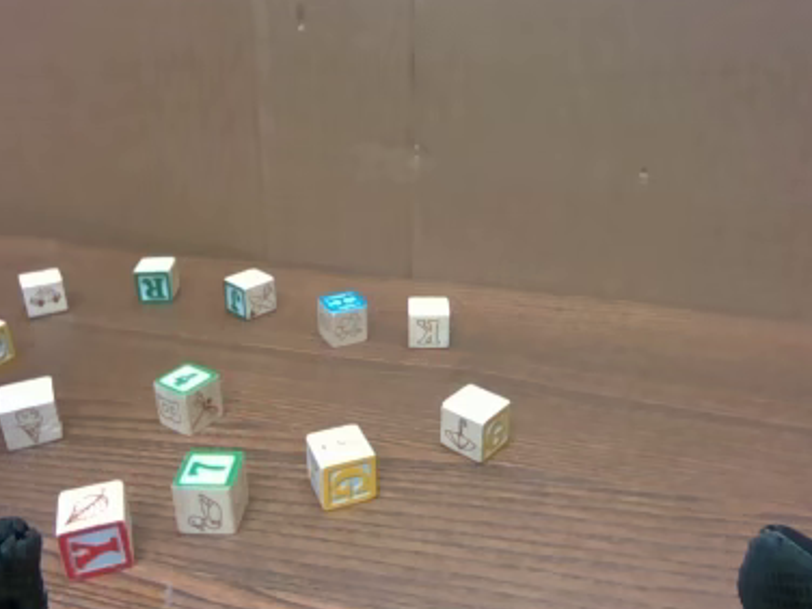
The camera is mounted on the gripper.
**Gust hitting the pale cube near (x=210, y=480) on its outward-facing side: would it move right or left in the photo?
A) left
B) right**
B

**Numbering the items starting from the image's left edge, which gets number 1, the pale cube near (x=210, y=480) or the white cube near (x=474, y=432)?
A) the white cube
B) the pale cube**
B

**A tight bounding box around the red-edged block near (x=96, y=553) must grow to also include the white cube near (x=474, y=432). Which side edge has to be pushed outward, the left or right one?
A) left
B) right**
B

